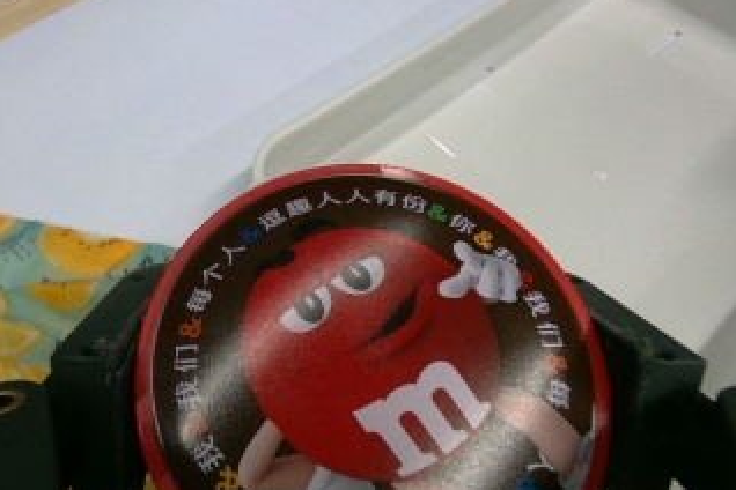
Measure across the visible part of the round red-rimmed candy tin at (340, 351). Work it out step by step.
Actual span ≈ 6.7 cm
Opposite edges: (139, 353), (597, 350)
Apparent span = √((597 - 139)² + (353 - 350)²) = 458 px
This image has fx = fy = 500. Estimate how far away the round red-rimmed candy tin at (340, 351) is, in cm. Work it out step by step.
Distance from the camera = focal length × actual span / apparent span = 500 × 6.7 / 458 = 7.3 cm
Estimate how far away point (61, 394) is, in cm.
6.8
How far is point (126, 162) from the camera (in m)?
0.27
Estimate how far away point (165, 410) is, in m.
0.07
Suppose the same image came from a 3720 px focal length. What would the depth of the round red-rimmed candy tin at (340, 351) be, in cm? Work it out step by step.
Distance from the camera = focal length × actual span / apparent span = 3720 × 6.7 / 458 = 54.4 cm
